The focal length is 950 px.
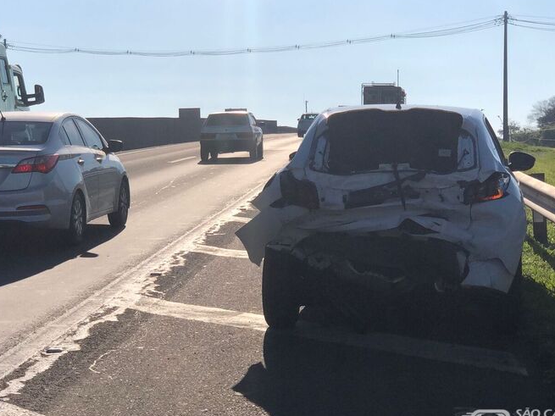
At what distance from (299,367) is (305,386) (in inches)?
17.0

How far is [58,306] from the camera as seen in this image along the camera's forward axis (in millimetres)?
7807

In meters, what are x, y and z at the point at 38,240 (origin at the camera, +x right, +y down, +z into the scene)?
(-3.05, 0.41, 12.16)

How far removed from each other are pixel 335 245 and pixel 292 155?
1.06 m

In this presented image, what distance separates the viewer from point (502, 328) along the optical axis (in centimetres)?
643

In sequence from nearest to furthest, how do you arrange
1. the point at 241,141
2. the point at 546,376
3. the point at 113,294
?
the point at 546,376
the point at 113,294
the point at 241,141

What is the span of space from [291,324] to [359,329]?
50 centimetres

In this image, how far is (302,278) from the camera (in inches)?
255

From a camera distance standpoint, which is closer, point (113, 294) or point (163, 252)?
point (113, 294)

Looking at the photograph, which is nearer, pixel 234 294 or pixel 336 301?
pixel 336 301

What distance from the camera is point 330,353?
6276 millimetres

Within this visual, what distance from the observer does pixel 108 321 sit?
7.20 m

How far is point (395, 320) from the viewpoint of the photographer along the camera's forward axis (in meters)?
7.25

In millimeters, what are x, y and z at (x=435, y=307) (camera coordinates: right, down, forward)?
(1050, 660, 6338)

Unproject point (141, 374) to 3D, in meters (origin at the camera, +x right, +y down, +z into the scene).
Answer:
(-0.82, 1.01, 5.75)

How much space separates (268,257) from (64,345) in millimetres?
1508

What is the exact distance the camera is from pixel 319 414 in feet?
16.4

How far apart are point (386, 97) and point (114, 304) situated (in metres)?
44.6

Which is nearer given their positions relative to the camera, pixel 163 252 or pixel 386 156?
pixel 386 156

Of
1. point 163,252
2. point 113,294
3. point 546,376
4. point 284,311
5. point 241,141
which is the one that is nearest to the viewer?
point 546,376

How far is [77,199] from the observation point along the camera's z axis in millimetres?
11360

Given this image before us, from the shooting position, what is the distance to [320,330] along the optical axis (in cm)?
696

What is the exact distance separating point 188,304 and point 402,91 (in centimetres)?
4564
